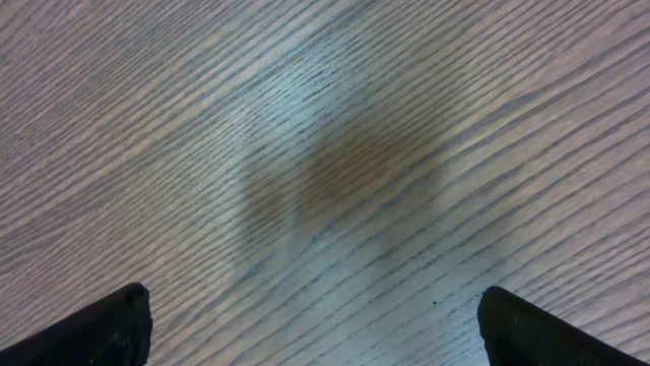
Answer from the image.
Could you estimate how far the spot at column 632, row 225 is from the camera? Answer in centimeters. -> 17.4 centimeters
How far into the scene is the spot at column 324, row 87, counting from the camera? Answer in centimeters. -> 17.5 centimeters
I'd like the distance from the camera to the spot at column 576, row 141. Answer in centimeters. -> 17.0 centimeters
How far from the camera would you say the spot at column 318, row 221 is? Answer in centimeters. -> 18.7 centimeters
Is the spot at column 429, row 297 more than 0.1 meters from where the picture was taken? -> yes
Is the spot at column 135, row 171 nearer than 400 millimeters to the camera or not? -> yes
